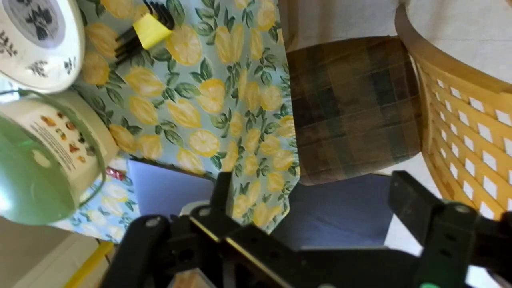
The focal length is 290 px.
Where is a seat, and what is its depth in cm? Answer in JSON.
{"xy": [356, 108], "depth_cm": 84.4}
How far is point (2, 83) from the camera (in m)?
0.702
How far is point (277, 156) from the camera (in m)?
0.965
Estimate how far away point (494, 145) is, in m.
0.466
